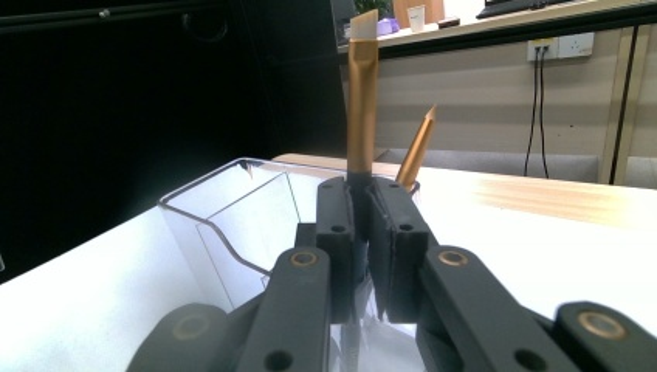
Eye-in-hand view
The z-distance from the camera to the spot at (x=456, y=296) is 58 mm.
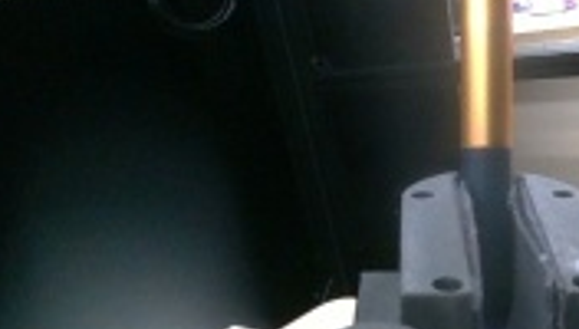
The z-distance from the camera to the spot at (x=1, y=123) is 1232 mm.
